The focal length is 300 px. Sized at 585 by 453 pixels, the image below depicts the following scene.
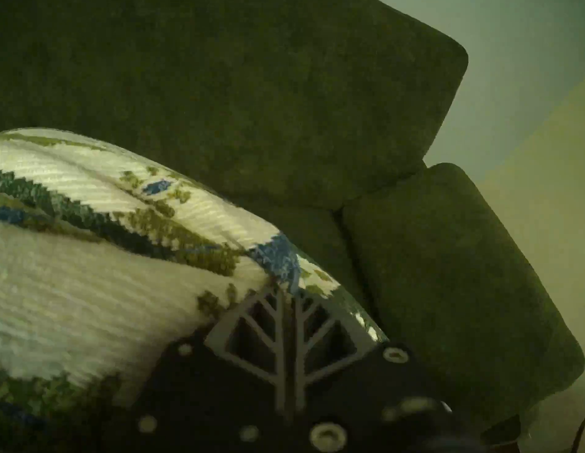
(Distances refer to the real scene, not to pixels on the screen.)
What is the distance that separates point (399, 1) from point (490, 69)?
47.0 cm

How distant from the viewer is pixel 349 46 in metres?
0.495

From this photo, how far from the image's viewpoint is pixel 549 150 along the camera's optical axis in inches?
46.50

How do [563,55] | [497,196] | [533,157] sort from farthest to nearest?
[497,196], [533,157], [563,55]

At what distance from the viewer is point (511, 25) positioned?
0.820 meters

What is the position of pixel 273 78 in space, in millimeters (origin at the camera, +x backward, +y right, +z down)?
(-486, -31, -250)

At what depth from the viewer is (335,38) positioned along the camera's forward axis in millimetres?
482

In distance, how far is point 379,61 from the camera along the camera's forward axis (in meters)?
0.521

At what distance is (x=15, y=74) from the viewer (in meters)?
0.366

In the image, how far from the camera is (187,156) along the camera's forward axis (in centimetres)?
52.6

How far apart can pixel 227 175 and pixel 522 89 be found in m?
1.236

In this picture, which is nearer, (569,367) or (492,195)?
(569,367)

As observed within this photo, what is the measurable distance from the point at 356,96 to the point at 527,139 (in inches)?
49.65

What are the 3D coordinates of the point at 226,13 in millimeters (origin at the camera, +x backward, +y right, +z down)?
(-416, -102, -327)

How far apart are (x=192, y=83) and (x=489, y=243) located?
563 millimetres

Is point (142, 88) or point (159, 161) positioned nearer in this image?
point (142, 88)

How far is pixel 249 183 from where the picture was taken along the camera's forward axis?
593mm
